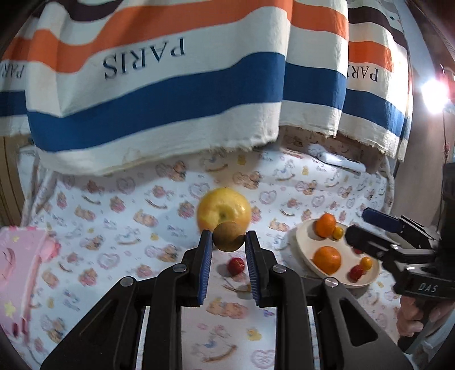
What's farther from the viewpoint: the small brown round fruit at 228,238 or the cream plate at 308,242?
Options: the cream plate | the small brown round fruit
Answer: the cream plate
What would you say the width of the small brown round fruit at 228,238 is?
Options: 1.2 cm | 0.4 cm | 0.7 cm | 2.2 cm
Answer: 2.2 cm
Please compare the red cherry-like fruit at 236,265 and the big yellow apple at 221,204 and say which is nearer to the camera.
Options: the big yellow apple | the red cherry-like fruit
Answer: the red cherry-like fruit
